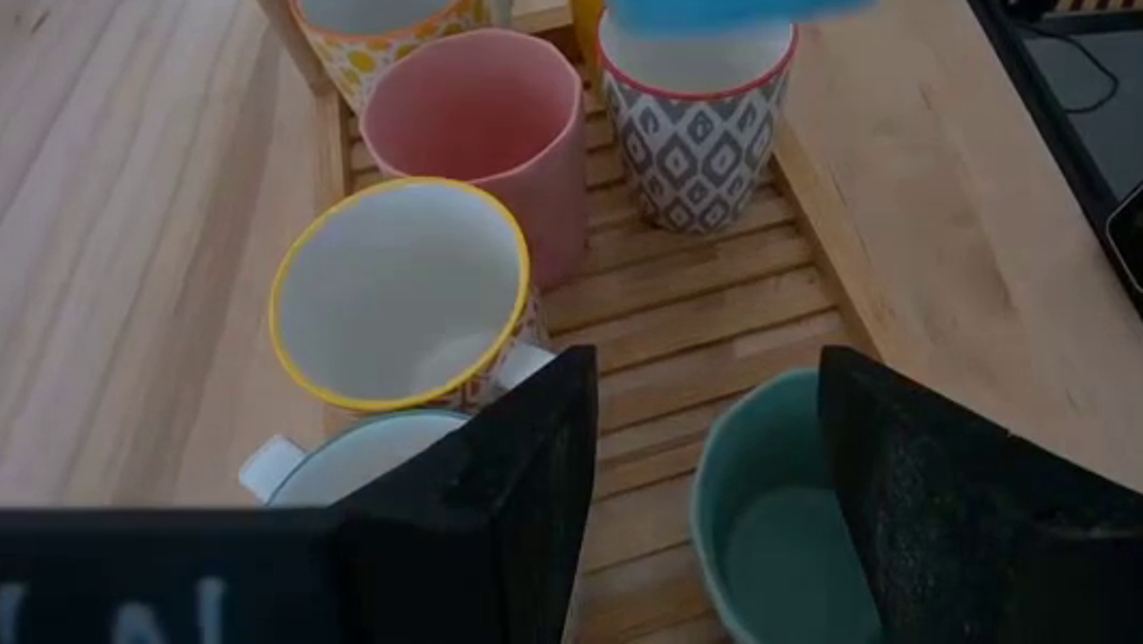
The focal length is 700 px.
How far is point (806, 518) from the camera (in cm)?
27.6
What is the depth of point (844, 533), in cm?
27.3
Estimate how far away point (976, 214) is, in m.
0.371
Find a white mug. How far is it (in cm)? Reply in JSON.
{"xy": [405, 330], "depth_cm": 29.2}
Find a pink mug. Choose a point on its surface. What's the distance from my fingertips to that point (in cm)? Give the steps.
Where the fingertips would meet: pixel (721, 385), depth ≈ 11.0 cm
Pink mug: pixel (472, 115), depth ≈ 32.9 cm
Forward = object depth - fingertip depth = 32.9 - 11.0 = 21.9 cm
Right of the fingertips ≈ -9.7 cm
Down from the fingertips ≈ -8.9 cm
Total distance = √(forward² + right² + down²) = √(21.9² + (-9.7)² + (-8.9)²) = 25.6 cm
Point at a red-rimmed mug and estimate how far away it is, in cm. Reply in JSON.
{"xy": [698, 85], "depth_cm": 27.7}
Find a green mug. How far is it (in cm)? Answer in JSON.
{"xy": [769, 533], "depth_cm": 27.3}
